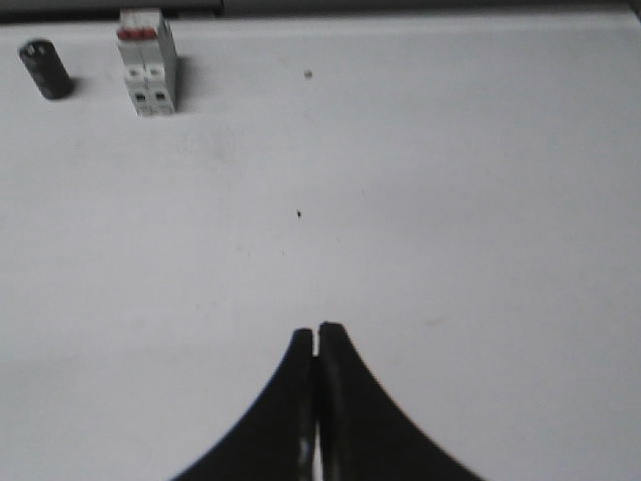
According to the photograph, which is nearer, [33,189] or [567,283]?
[567,283]

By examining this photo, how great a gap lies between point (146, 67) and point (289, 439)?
438 millimetres

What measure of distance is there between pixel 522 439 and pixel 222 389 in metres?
0.201

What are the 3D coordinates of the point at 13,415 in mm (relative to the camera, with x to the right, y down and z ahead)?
(-200, 114, 327)

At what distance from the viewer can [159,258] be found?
392 mm

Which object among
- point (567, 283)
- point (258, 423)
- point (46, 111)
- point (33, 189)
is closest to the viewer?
point (258, 423)

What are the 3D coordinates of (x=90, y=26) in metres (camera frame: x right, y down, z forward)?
(-0.247, -0.229, 0.531)

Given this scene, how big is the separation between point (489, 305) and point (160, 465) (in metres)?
0.254

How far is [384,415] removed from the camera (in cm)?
7.7

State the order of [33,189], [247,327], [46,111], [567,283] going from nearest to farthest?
[247,327] < [567,283] < [33,189] < [46,111]

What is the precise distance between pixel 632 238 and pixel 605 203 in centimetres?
3.8

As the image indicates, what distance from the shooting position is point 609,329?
1.228 feet

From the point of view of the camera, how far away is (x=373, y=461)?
6.5 cm

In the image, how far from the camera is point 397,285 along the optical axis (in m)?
0.387

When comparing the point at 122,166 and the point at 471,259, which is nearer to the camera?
the point at 471,259

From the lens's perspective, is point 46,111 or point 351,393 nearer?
point 351,393

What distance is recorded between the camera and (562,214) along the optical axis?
42.8 centimetres

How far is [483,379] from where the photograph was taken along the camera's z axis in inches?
13.80

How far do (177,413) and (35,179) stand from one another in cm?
24.3

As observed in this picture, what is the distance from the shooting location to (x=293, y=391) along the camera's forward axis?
8.4 centimetres

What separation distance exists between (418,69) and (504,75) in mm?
89

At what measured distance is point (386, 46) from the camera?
53.7cm

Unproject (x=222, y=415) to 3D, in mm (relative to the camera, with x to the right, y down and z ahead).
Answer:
(-65, 116, 332)
